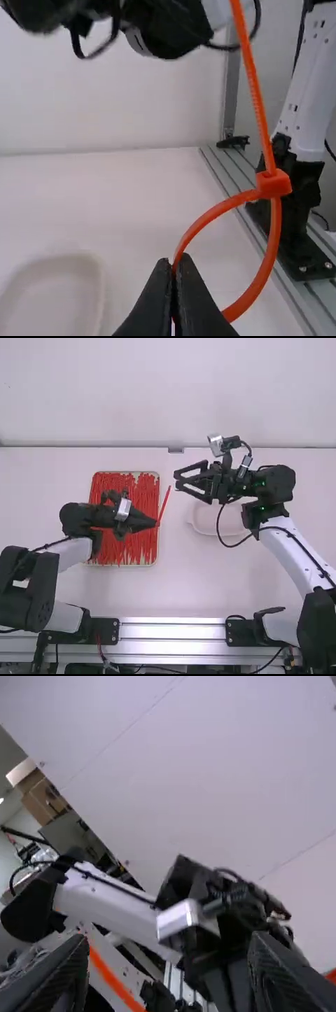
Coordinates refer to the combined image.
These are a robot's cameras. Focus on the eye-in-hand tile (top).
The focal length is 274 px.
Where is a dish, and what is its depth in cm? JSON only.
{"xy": [48, 280], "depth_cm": 42.2}
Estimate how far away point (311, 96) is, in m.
0.353
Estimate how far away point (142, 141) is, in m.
0.965
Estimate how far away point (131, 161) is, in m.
0.875
